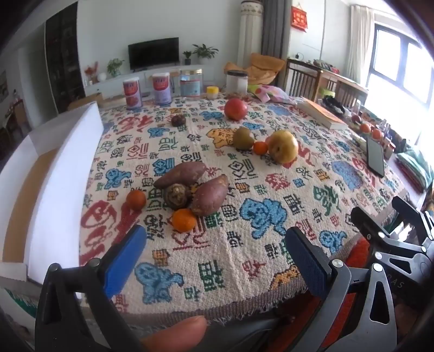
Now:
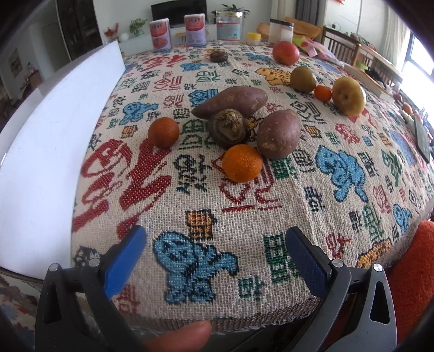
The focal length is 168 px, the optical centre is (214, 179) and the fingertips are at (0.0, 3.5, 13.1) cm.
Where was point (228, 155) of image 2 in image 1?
[174, 217]
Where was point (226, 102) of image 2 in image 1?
[175, 178]
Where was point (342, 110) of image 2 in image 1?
[276, 160]
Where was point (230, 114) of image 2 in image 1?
[175, 189]
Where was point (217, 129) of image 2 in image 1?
[168, 198]
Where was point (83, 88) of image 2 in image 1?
[76, 159]
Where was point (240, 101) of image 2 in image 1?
[184, 176]
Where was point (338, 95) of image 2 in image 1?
[272, 149]
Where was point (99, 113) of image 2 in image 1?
[88, 175]
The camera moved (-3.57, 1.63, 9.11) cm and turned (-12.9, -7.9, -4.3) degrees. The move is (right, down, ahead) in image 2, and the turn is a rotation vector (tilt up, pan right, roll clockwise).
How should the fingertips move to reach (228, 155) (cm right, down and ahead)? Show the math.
Match in image 1: (174, 217)
Lens distortion: too large to triangulate
Depth ≈ 13.1 cm
Right of the camera = (x - centre x) * depth / focal length = (228 - 214) * 13.1 / 168 = 1.1 cm
Down from the camera = (y - centre y) * depth / focal length = (155 - 179) * 13.1 / 168 = -1.9 cm
Offset = (right, down, depth) - fingertips = (1.1, -1.9, 13.1) - (0.0, 3.5, 13.1) = (1.1, -5.4, 0.0) cm
Between the fingers? no
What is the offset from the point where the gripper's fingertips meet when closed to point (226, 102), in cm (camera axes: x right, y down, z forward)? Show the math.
Match in image 1: (175, 178)
Lens distortion: too large to triangulate
Depth ≈ 15.7 cm
Right of the camera ≈ 1.2 cm
Down from the camera ≈ -7.8 cm
Offset = (right, down, depth) - fingertips = (1.2, -7.8, 15.7) - (0.0, 3.5, 13.1) = (1.2, -11.3, 2.6) cm
Between the fingers? no
